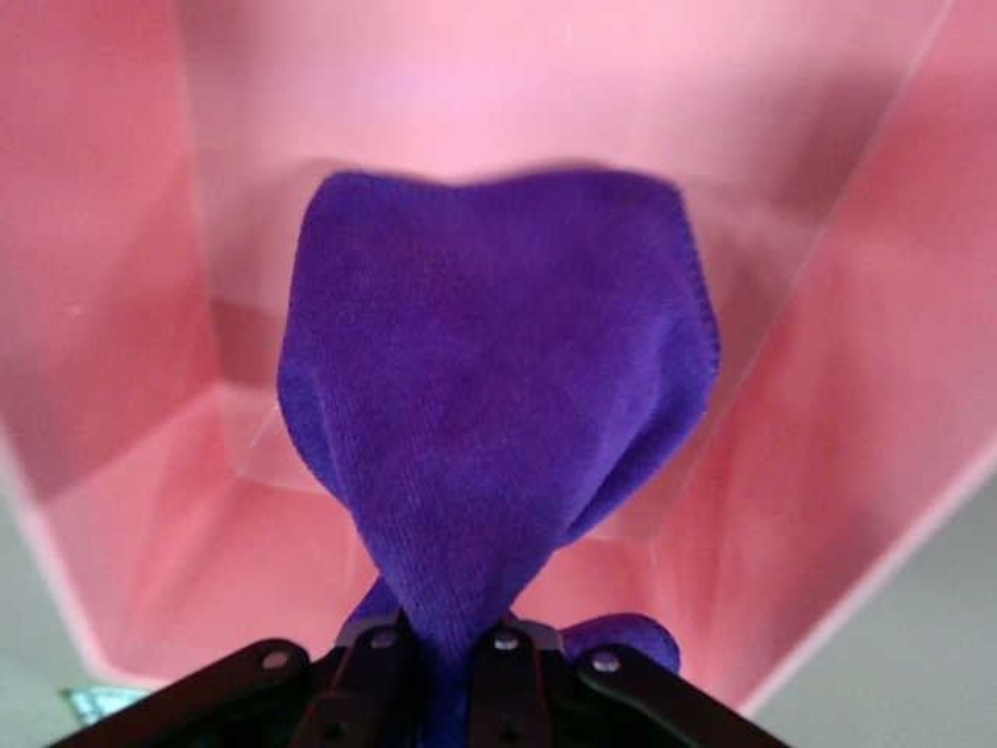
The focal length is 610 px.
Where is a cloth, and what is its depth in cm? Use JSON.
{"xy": [500, 354], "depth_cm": 16.7}
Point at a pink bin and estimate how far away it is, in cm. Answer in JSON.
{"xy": [172, 133], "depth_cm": 18.9}
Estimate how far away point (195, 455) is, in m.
0.26
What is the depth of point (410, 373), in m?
0.16
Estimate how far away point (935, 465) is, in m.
0.15
